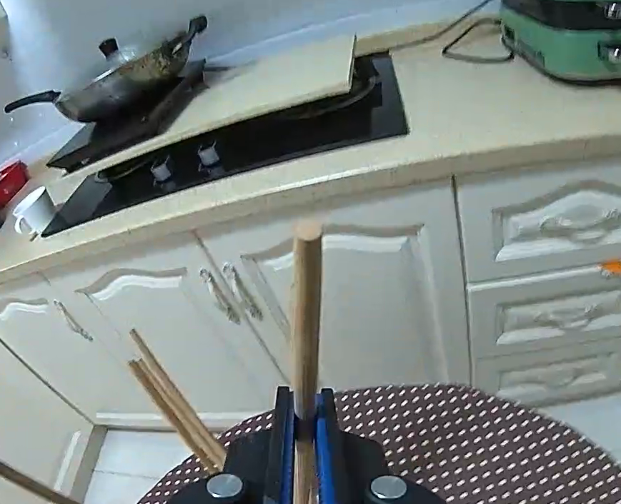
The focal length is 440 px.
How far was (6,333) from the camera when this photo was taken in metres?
0.985

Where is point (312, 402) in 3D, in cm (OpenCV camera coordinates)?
(0.1, 3.8, 10.8)

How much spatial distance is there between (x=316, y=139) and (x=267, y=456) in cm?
63.2

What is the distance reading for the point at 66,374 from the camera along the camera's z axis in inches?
42.77

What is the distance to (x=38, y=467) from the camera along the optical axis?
3.350ft

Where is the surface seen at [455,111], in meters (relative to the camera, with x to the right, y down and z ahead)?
(0.222, -0.220, 0.631)

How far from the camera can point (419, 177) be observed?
1.874ft

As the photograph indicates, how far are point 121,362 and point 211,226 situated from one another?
1.785ft

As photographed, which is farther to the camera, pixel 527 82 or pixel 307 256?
pixel 527 82

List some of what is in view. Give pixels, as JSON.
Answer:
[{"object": "pale chopstick", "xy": [304, 320]}]

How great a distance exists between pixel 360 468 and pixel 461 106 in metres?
0.661

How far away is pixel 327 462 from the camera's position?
0.274 feet

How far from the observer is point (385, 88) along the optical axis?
0.758 m

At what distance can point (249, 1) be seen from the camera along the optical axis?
937 millimetres

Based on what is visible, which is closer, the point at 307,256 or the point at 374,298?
the point at 307,256

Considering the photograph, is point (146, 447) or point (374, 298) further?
point (146, 447)

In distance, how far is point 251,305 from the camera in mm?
794

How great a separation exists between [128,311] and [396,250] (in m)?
0.552
